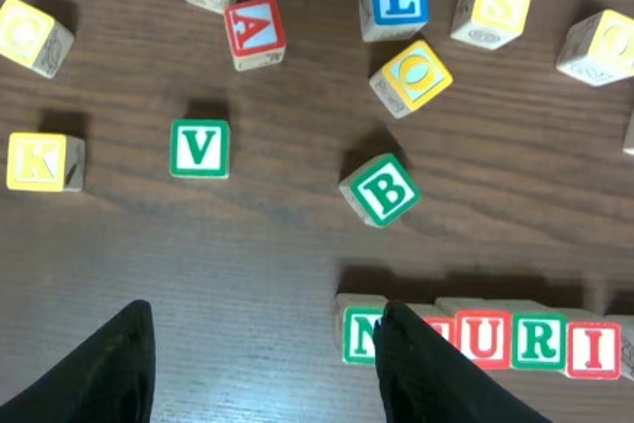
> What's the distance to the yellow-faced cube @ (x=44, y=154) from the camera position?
24.8 cm from the camera.
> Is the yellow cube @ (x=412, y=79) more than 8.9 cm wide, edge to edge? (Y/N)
N
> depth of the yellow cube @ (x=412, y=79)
Roughly 25.6 cm.
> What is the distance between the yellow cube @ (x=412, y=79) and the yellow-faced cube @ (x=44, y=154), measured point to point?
Approximately 20.1 cm.
